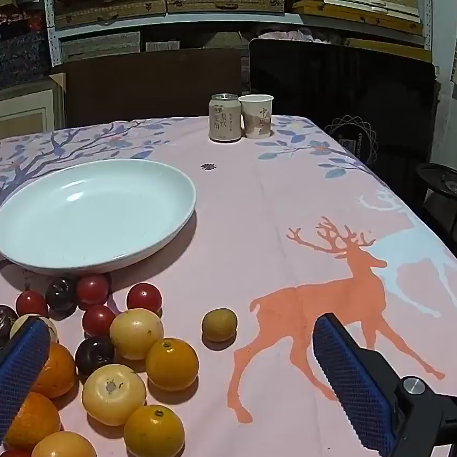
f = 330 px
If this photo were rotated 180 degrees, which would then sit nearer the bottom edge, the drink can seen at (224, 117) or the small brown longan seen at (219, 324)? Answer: the drink can
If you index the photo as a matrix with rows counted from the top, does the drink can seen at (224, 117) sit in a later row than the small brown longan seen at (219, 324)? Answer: no
